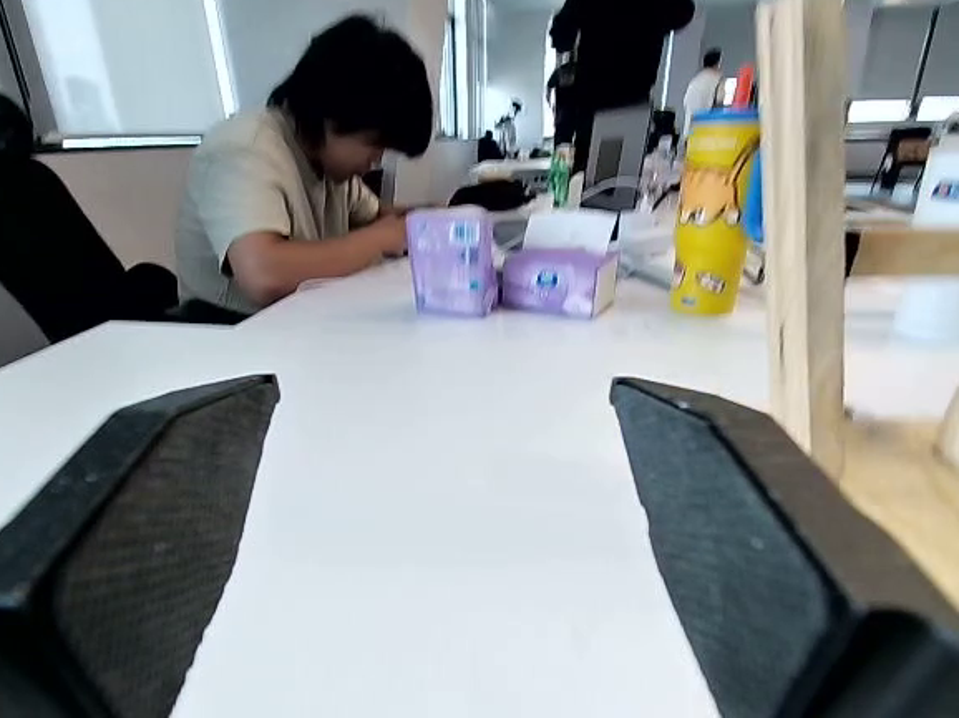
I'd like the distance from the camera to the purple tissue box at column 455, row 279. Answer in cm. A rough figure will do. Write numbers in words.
Sixty centimetres.
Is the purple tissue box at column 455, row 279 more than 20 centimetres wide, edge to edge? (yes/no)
No.
